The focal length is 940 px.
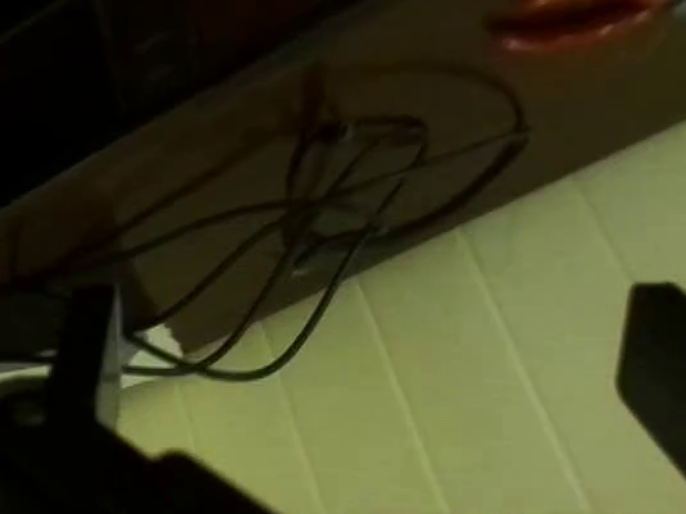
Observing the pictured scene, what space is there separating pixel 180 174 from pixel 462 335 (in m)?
0.248

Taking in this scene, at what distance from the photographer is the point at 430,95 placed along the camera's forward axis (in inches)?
19.31

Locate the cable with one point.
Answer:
[301, 219]

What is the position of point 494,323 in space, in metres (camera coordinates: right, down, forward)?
(0.096, 0.042, 0.638)

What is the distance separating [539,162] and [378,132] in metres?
0.147

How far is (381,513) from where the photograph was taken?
2.081 ft

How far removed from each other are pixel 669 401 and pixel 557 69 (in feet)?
1.252

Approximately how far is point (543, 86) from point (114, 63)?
23.0cm

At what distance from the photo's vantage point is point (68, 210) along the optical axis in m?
0.471

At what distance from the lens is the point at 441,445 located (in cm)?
63.0

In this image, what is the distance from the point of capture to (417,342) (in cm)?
65.1

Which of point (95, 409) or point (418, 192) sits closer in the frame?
point (95, 409)

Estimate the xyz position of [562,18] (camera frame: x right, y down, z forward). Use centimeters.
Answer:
(10.4, -11.5, 46.8)

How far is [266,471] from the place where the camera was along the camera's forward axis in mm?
671

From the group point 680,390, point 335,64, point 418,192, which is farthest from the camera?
point 418,192

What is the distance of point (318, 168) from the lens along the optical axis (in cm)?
51.4

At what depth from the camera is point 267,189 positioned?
0.520 meters

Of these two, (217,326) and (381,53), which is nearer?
(381,53)
